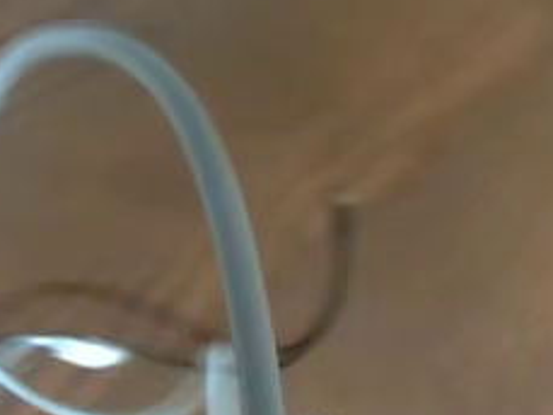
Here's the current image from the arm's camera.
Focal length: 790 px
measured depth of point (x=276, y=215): 0.527 m
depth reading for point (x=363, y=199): 0.532 m
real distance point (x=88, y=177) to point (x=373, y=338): 0.221 m
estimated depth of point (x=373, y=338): 0.497 m
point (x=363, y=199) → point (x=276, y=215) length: 0.060 m
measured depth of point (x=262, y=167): 0.541 m
